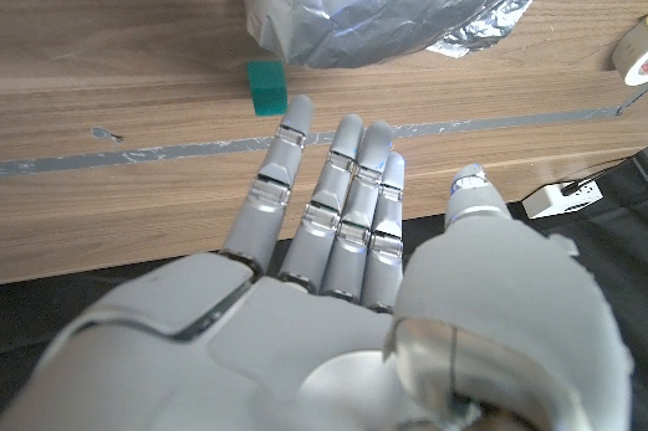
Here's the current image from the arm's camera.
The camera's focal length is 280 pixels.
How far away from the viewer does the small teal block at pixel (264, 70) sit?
20.6 cm, roughly.
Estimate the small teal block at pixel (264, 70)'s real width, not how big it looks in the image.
I'd estimate 2.6 cm.
